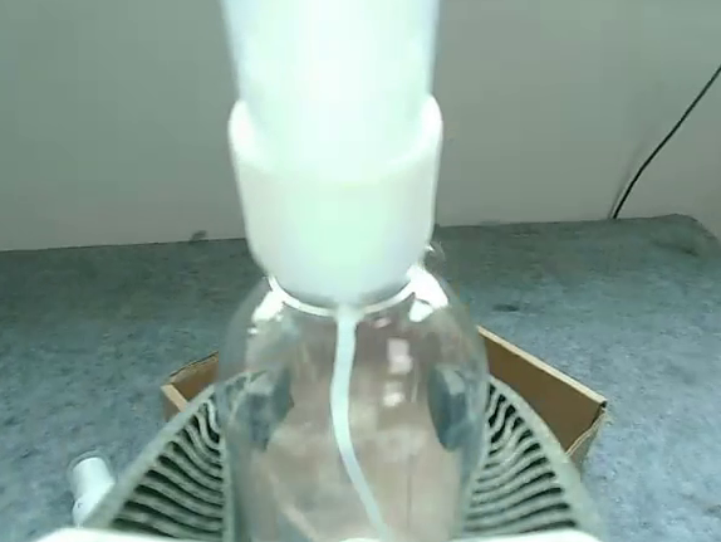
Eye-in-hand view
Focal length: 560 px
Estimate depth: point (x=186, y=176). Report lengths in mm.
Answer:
Depth: 442 mm.
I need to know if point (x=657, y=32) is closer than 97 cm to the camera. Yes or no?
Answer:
yes
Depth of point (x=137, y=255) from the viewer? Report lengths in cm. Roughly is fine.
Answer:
Close to 45 cm.
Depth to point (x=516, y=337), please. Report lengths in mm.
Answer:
Roughly 382 mm.
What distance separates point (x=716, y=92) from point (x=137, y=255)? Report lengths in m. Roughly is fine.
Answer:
That's roughly 0.51 m.
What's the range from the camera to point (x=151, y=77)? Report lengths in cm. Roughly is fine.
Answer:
About 40 cm.
